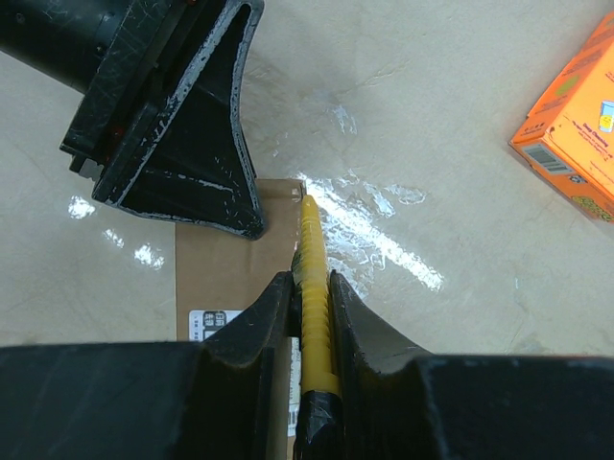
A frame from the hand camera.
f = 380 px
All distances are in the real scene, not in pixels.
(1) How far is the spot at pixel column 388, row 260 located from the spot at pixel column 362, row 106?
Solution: 12.0 cm
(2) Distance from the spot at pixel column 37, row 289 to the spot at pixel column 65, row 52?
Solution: 20.9 cm
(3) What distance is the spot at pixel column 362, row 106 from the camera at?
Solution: 28.7 cm
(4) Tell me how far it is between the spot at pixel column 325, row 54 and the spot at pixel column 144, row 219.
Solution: 18.3 cm
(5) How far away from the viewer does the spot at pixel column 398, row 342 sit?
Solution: 8.0 cm
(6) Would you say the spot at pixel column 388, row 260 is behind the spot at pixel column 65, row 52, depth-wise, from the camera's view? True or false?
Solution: True
